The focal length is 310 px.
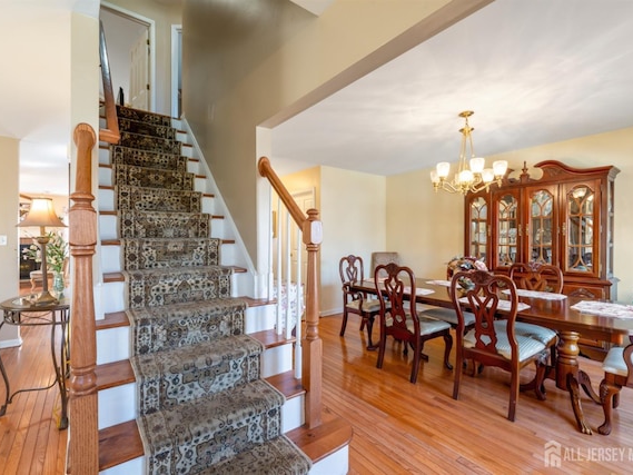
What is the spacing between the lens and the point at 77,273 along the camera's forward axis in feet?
3.81

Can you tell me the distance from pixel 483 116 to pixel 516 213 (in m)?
1.49

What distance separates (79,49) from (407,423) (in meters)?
2.99

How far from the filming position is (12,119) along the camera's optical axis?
2962 millimetres

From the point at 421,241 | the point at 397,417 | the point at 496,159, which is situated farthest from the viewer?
the point at 421,241

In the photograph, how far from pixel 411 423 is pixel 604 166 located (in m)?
3.46

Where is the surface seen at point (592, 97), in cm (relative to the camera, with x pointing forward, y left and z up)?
(263, -227, 116)

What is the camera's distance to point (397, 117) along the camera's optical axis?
3.02 m

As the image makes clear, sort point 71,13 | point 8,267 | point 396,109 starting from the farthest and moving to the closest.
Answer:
point 8,267, point 396,109, point 71,13

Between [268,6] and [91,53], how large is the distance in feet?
3.88

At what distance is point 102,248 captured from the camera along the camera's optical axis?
1.96 m

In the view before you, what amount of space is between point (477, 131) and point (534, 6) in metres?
1.88

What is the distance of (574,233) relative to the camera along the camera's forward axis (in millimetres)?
3474

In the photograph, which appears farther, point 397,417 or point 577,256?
point 577,256

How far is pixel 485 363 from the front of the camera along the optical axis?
2.35 m

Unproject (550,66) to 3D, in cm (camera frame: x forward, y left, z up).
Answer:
(214, -157, 116)

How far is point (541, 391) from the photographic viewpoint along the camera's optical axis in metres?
2.46

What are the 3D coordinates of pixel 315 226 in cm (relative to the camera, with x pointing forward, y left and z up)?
(166, 1, 6)

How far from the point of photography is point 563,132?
3.47m

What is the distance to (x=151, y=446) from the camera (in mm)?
1243

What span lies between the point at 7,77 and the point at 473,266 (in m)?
4.08

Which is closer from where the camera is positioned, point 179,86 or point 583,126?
point 583,126
